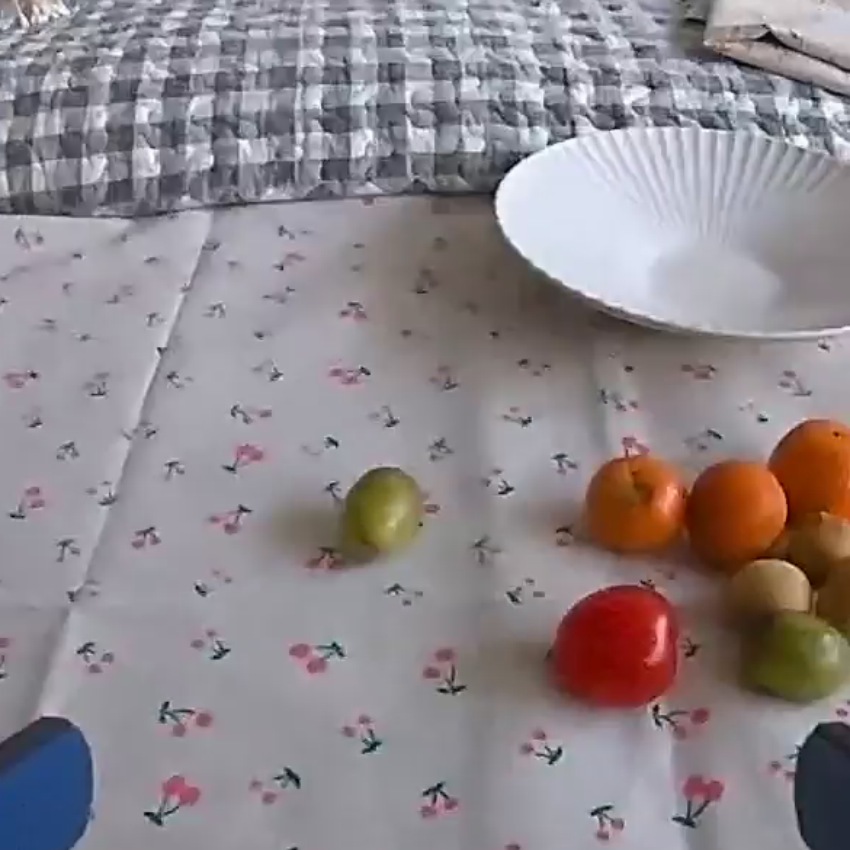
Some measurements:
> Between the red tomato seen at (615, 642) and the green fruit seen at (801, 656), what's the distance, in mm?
57mm
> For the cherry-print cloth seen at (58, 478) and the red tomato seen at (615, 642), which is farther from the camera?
the cherry-print cloth
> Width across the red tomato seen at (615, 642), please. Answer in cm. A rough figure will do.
4cm
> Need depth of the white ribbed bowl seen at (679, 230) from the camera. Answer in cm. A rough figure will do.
54cm
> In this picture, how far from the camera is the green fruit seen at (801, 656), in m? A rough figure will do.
0.31m
